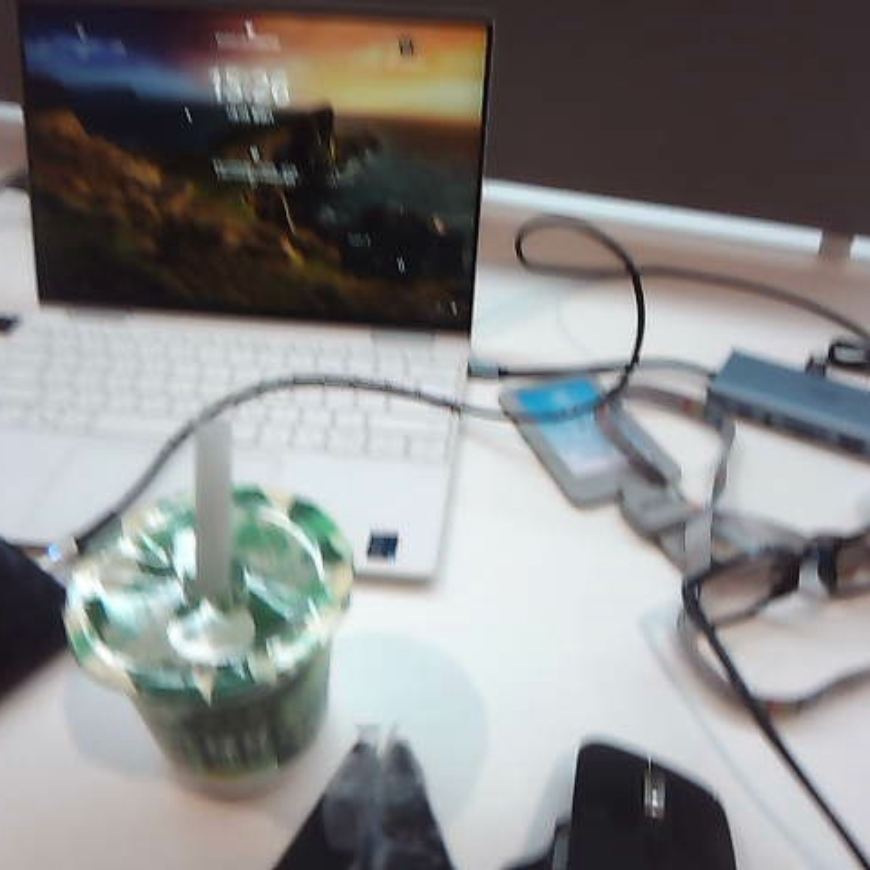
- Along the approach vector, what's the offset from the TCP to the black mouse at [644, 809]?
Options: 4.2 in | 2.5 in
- 4.2 in
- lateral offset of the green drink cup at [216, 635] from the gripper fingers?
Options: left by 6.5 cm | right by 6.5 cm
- left by 6.5 cm
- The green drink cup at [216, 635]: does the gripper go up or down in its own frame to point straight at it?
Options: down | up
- down
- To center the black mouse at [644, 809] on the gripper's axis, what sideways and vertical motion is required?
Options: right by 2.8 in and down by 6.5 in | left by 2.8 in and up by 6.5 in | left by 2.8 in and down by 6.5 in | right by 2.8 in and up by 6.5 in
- right by 2.8 in and down by 6.5 in
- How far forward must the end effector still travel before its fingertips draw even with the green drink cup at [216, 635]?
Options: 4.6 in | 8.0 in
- 4.6 in
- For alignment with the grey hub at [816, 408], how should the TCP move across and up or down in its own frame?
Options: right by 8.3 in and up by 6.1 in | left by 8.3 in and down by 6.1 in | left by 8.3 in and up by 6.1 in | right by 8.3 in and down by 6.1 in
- right by 8.3 in and down by 6.1 in
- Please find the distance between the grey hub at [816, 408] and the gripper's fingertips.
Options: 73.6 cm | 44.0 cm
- 44.0 cm
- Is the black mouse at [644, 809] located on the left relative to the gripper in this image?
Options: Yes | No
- No
